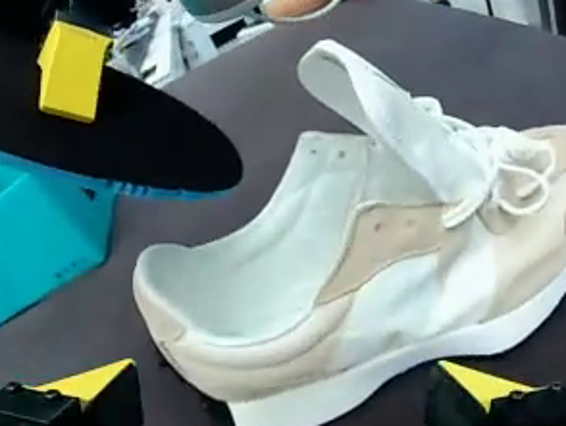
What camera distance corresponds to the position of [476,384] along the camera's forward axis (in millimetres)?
84

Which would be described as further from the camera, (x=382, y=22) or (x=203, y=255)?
(x=382, y=22)

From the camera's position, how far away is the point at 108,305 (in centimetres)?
37.6

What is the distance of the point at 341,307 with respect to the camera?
0.537ft

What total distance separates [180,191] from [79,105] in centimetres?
4.8

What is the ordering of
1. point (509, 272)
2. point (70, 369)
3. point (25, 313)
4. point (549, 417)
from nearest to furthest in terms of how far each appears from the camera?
point (549, 417) → point (509, 272) → point (70, 369) → point (25, 313)

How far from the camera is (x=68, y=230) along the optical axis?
1.330ft

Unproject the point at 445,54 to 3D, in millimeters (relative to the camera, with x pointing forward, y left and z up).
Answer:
(484, -216, 211)

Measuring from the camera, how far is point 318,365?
178mm

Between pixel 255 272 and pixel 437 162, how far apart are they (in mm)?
113

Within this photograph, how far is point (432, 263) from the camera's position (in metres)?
0.175

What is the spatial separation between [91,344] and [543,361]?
1.195ft

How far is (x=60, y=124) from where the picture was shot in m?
0.121

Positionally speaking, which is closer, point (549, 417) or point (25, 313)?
point (549, 417)

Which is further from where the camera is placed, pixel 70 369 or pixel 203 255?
pixel 70 369

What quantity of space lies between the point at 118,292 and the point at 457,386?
1.206 feet

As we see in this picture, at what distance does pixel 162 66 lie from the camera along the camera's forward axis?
8.856 ft

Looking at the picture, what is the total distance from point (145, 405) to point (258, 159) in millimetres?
297

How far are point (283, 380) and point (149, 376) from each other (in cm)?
15.8

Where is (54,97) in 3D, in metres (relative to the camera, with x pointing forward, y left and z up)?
(0.121, 0.079, 0.040)

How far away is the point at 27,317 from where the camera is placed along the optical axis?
1.399ft

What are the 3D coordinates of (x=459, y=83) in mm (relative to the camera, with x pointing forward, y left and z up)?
(416, -199, 146)

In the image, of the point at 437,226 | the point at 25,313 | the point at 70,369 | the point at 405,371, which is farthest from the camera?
the point at 25,313
